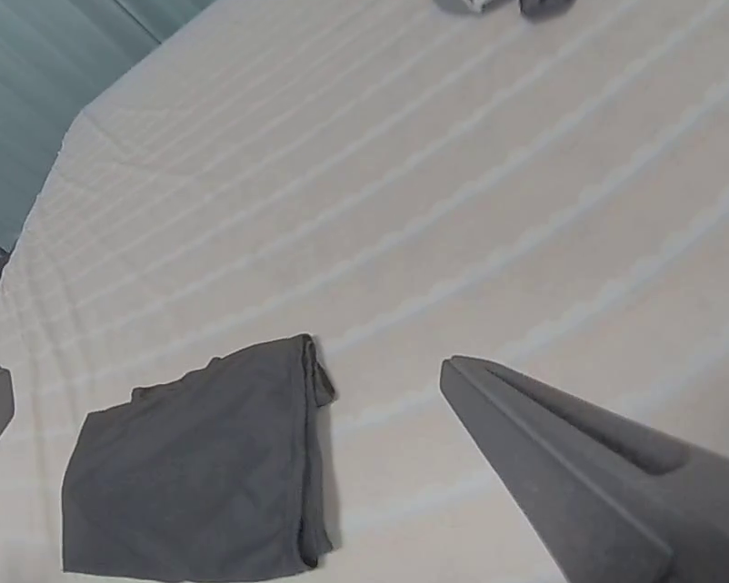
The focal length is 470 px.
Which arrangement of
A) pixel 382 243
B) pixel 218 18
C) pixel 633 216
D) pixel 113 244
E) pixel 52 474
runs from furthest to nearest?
pixel 218 18 > pixel 113 244 > pixel 52 474 > pixel 382 243 > pixel 633 216

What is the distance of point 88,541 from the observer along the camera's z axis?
0.449m

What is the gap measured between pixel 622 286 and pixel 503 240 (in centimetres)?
10.6

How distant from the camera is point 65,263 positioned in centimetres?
82.1

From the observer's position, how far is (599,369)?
0.337 metres

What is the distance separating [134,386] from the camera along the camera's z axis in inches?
21.88

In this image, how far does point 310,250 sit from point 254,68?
1.604ft

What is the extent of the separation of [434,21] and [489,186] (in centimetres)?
30.1

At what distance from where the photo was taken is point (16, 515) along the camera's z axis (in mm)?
528

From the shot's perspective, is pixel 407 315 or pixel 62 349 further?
pixel 62 349

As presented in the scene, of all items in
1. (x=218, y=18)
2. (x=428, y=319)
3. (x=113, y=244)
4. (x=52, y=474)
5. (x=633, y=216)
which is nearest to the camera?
(x=633, y=216)

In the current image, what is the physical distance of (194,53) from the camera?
1.037 m

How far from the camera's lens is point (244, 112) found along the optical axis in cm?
75.1

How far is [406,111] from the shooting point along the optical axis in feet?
1.794

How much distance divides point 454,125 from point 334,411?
12.21 inches

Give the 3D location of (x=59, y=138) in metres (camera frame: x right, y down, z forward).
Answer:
(-1.370, -0.641, 1.761)

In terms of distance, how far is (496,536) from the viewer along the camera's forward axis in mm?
322

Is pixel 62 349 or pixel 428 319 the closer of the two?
pixel 428 319

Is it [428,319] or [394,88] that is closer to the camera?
[428,319]

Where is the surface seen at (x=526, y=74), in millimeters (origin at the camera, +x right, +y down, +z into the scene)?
(183, -215, 474)

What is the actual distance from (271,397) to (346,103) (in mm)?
391

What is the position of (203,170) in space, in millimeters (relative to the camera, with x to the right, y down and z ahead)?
(-259, -192, 725)

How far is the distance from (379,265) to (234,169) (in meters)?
0.328
